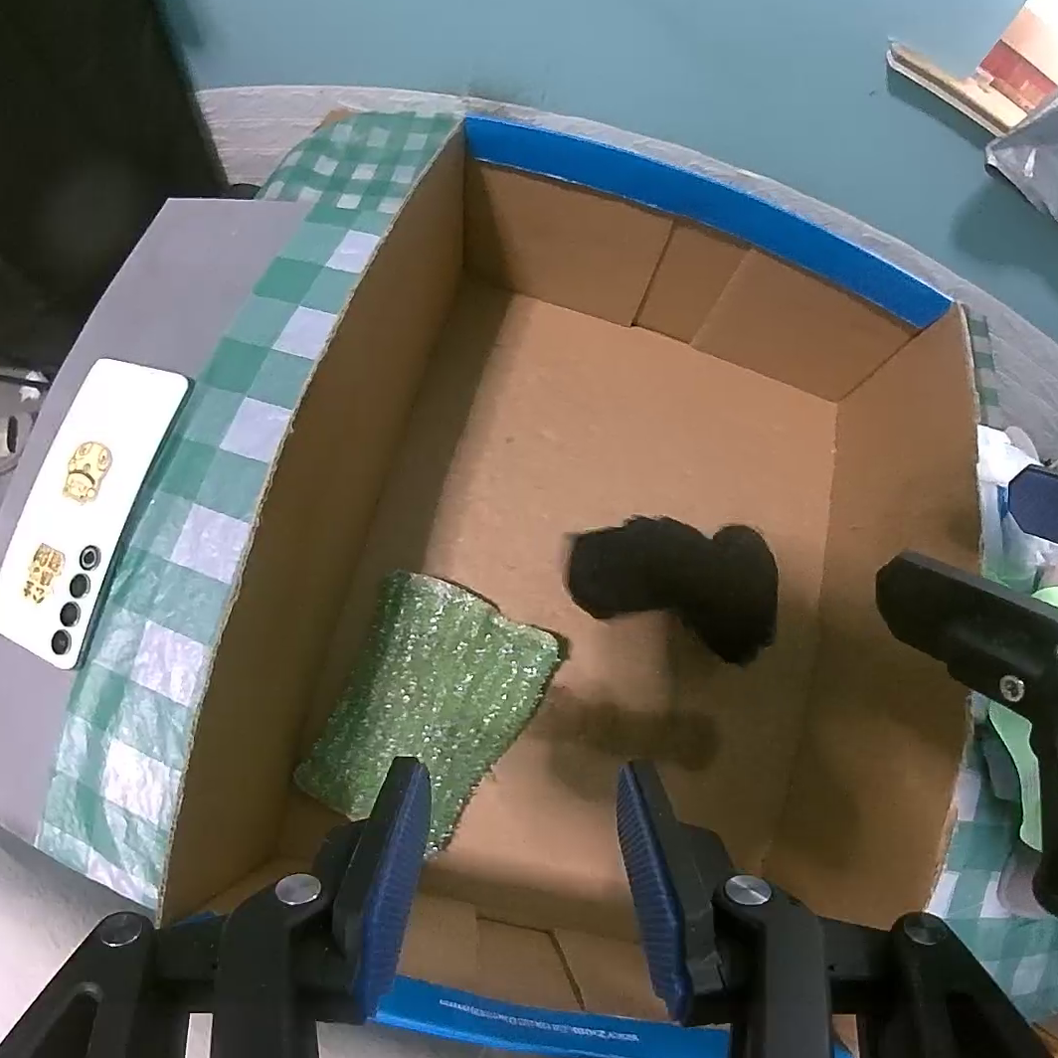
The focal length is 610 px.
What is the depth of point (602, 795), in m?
0.26
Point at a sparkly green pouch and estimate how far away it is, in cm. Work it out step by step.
Location: (447, 683)
Endpoints: (350, 675), (504, 750)
Size in the image = sqrt((504 - 350)**2 + (750 - 675)**2) = 171 px
Physical size ~ 7.1 cm
Distance = focal length * physical size / size in the image = 610 * 7.1 / 171 = 25.3 cm
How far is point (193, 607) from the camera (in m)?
0.25
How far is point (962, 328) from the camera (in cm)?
18.4
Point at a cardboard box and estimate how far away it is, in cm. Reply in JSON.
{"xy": [547, 360], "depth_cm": 28.5}
